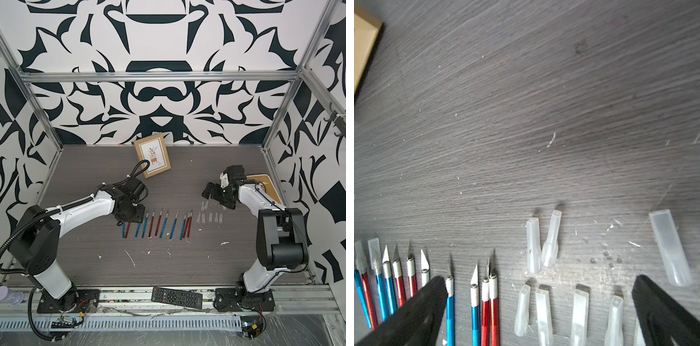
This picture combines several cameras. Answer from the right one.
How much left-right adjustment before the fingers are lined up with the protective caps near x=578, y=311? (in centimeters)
To be in line with the protective caps near x=578, y=311, the fingertips should slide 2.7 cm to the right.
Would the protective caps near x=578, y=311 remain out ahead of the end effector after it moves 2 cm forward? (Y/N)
Y
